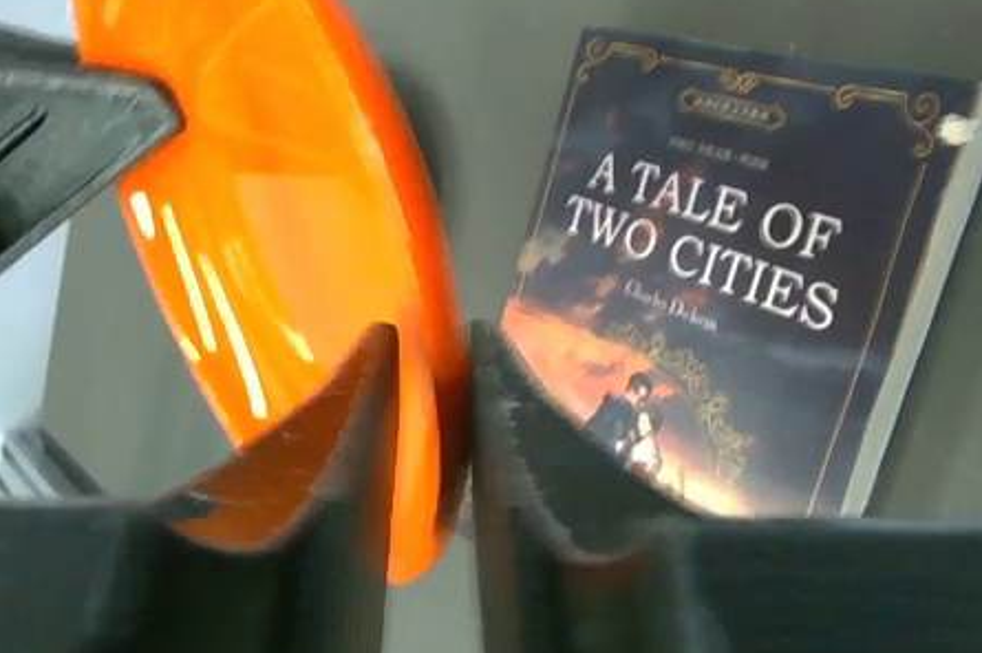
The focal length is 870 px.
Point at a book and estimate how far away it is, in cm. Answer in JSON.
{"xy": [746, 228], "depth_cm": 27.2}
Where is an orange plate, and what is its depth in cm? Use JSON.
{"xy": [285, 219], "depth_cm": 20.7}
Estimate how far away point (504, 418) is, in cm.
9.8
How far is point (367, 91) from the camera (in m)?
0.11
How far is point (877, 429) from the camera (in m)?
0.24
